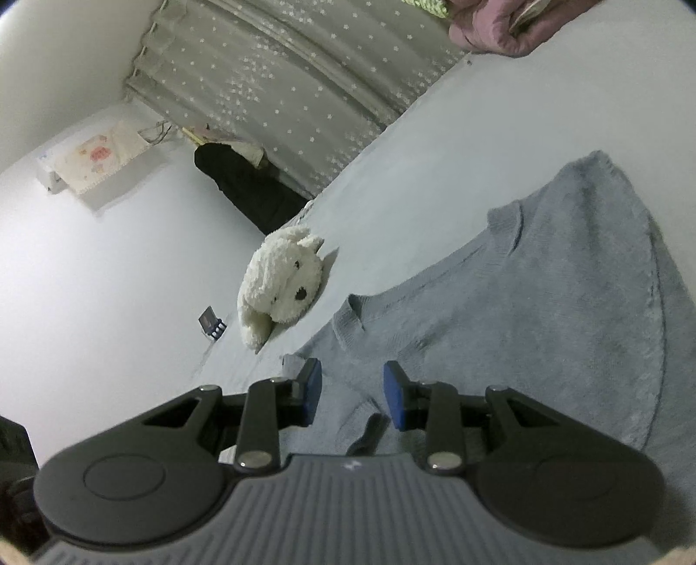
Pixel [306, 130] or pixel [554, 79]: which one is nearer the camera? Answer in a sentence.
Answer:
I'd say pixel [554, 79].
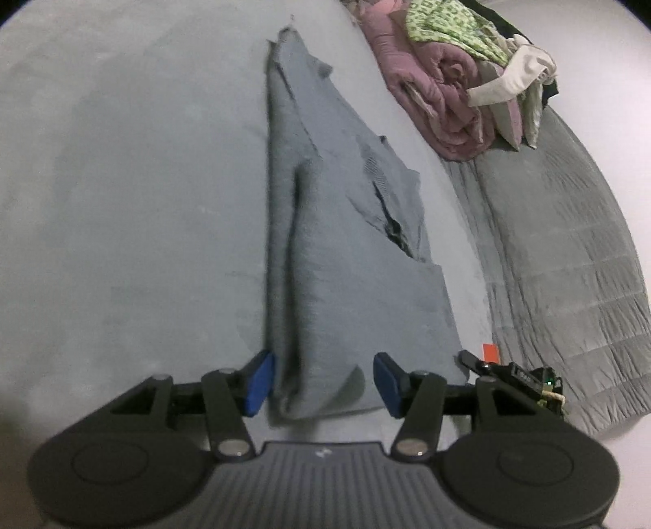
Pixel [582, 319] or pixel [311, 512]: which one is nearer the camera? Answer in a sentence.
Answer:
I'd say pixel [311, 512].
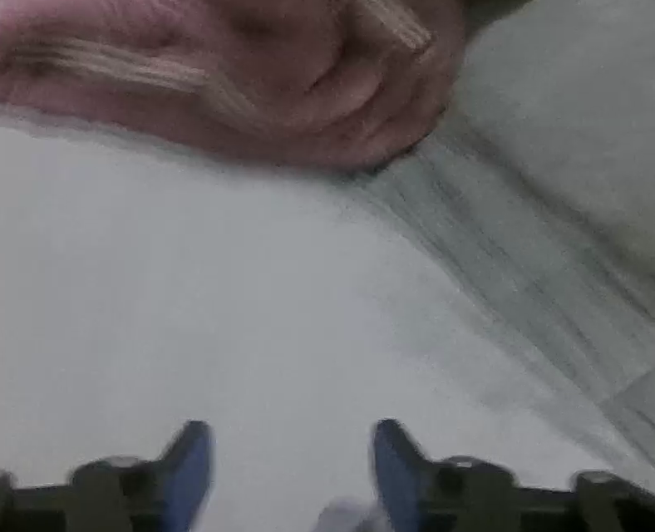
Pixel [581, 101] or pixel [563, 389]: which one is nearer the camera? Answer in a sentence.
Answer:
I'd say pixel [563, 389].
